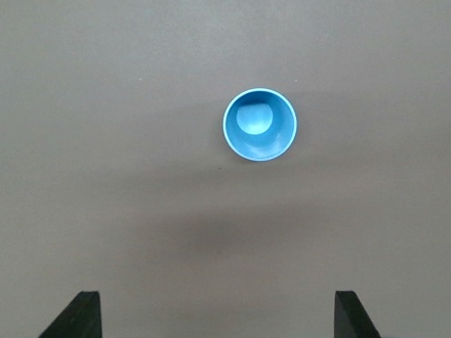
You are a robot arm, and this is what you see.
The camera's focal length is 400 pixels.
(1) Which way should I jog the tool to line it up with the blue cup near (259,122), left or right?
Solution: right
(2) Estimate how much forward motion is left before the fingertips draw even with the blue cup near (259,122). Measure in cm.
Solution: ~35.8 cm
